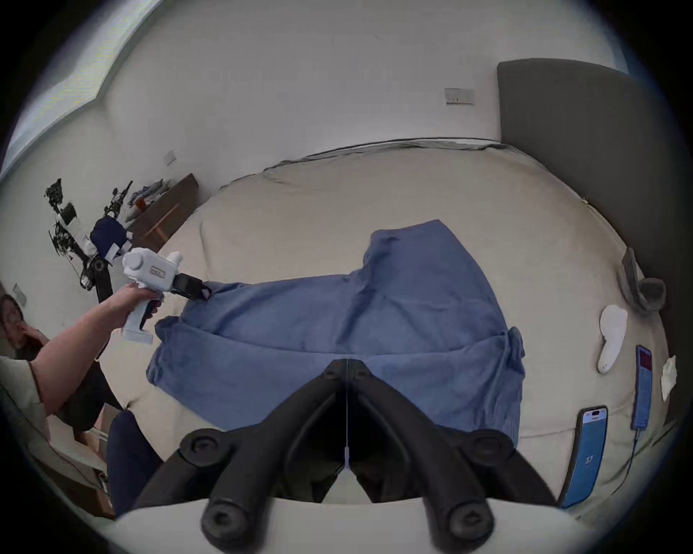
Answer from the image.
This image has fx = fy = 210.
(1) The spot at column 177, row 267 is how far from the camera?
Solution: around 370 millimetres
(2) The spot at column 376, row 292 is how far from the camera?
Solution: around 330 millimetres
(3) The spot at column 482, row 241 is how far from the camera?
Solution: around 344 millimetres
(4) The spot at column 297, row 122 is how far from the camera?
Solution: around 993 millimetres
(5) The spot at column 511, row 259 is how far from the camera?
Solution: around 298 millimetres
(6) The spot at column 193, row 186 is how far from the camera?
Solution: around 1331 millimetres
